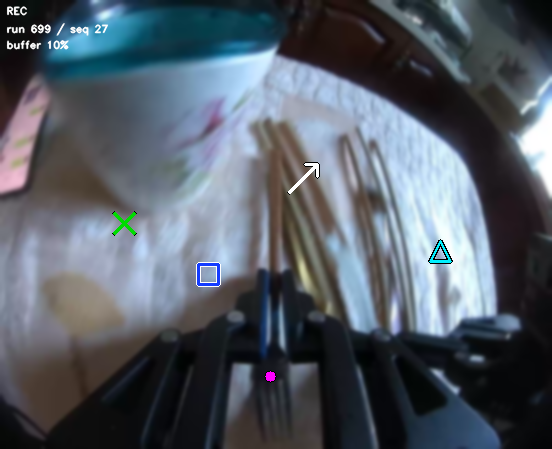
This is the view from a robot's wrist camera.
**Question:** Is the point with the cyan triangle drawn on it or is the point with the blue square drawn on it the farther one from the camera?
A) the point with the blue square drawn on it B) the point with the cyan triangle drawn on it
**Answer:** B) the point with the cyan triangle drawn on it

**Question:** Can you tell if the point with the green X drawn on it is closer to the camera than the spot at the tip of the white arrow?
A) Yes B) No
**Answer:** A) Yes

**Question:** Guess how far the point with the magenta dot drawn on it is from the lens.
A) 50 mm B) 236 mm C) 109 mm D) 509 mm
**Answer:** C) 109 mm

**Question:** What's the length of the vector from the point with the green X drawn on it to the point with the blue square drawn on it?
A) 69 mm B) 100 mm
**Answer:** A) 69 mm

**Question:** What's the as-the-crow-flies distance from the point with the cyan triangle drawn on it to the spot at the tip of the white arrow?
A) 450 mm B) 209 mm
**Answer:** B) 209 mm

